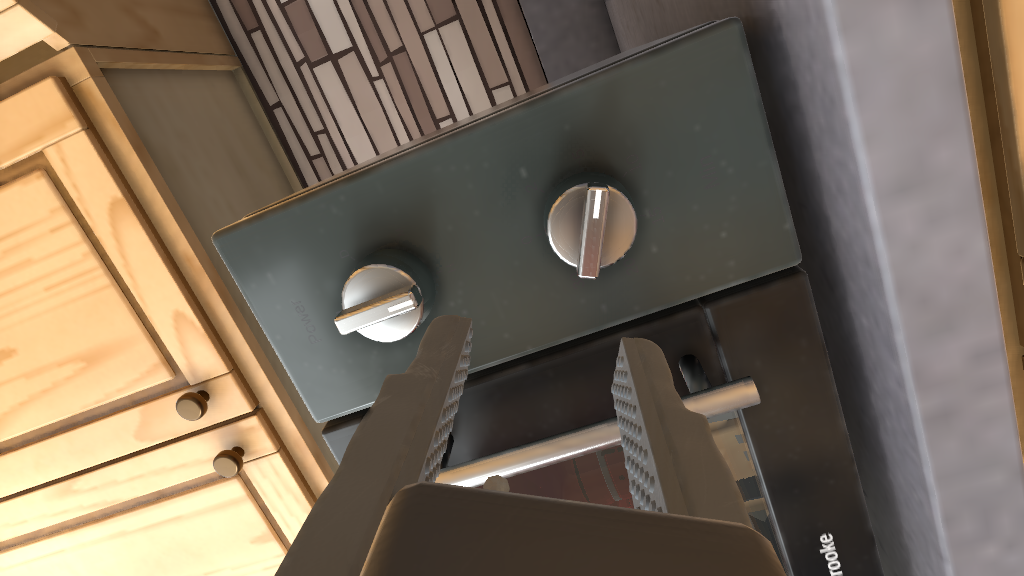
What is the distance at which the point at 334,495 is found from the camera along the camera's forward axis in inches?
3.61

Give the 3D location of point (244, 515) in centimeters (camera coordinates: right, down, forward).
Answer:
(-30.9, 26.3, 68.6)

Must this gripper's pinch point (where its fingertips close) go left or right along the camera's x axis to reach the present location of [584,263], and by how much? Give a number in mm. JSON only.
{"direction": "right", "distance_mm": 20}

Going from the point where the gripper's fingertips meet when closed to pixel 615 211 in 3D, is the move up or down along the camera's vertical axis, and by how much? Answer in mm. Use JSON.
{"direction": "up", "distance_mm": 50}

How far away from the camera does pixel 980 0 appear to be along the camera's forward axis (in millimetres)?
226

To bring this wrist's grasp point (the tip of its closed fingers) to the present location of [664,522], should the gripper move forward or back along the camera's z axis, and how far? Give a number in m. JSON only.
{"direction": "back", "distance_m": 0.120}

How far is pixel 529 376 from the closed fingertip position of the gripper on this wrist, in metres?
0.128

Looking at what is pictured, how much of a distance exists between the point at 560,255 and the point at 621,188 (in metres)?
0.037

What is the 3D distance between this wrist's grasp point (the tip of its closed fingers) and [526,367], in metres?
0.126

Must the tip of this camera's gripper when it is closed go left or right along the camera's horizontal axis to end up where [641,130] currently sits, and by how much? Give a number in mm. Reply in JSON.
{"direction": "right", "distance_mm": 46}

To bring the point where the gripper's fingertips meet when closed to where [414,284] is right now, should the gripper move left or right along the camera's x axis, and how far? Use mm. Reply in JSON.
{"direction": "left", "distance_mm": 51}

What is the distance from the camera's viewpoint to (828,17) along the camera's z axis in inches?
7.83

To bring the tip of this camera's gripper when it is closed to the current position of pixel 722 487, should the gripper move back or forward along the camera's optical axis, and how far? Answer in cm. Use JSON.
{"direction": "back", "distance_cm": 6.4}

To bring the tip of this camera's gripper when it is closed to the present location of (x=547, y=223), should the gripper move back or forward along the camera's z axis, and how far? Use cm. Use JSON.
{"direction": "forward", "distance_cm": 7.8}

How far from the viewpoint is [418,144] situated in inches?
11.52

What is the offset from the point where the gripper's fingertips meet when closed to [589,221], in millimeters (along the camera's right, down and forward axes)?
(21, -45, 64)

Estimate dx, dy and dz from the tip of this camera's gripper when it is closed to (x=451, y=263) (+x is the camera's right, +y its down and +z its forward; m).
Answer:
(-0.037, -0.030, 0.109)

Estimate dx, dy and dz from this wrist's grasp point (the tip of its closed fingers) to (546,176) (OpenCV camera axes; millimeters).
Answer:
(6, -67, 92)

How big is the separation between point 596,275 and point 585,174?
44 mm

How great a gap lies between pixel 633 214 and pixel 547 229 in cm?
3.5
